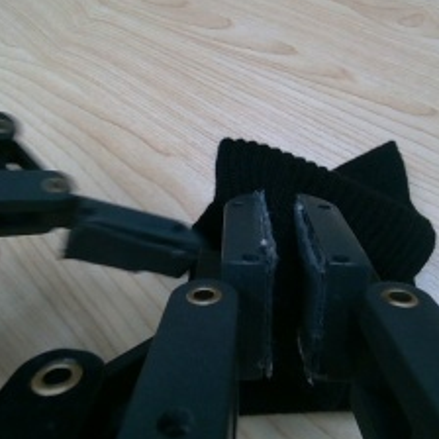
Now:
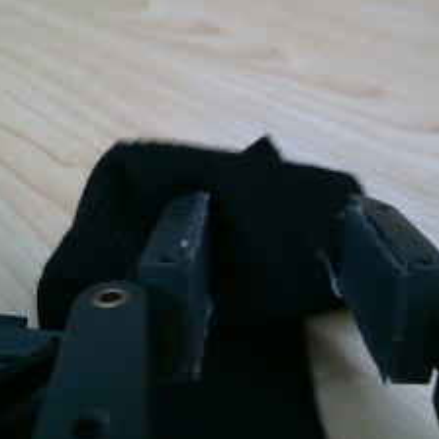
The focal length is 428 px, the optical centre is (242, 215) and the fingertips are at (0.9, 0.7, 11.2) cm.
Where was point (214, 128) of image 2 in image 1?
[294, 133]
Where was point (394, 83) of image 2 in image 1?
out of view
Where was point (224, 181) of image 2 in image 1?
[314, 182]
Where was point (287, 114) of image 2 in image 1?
[356, 126]
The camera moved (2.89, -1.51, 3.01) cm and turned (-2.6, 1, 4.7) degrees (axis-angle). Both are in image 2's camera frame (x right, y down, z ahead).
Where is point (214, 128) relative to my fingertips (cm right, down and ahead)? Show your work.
In image 1: (294, 133)
Lens distortion: small
With the camera's turn undone = (294, 133) rotated by (2.6, -1, -4.7) degrees = (279, 109)
Disparity in x = 279 - 214 = 65 px
Pixels from centre = 279 - 242 = 37 px
Depth = (focal length * move right - pixels from centre * move ahead) / disparity = (428 * 2.89 - 37 * 3.01) / 65 = (1236.92 - 111.37) / 65 = 1125.55 / 65 = 17.3 cm
Right of the camera = (x - centre x) * depth / focal length = (214 - 242) * 17.3 / 428 = -1.1 cm
Down from the camera = (y - centre y) * depth / focal length = (128 - 215) * 17.3 / 428 = -3.5 cm
From the fingertips = (right, down, depth) - fingertips = (-1.1, -3.5, 17.3) - (0.9, 0.7, 11.2) = (-2.0, -4.2, 6.1) cm
Between the fingers? no
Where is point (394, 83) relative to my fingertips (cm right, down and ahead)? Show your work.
In image 1: out of view, so can't triangulate
Depth by eye ≈ 17.0 cm
Right of the camera = (x - centre x) * depth / focal length = (394 - 242) * 17.0 / 428 = 6.0 cm
Down from the camera = (y - centre y) * depth / focal length = (83 - 215) * 17.0 / 428 = -5.2 cm
From the fingertips = (right, down, depth) - fingertips = (6.0, -5.2, 17.0) - (0.9, 0.7, 11.2) = (5.1, -5.9, 5.8) cm
Between the fingers? no
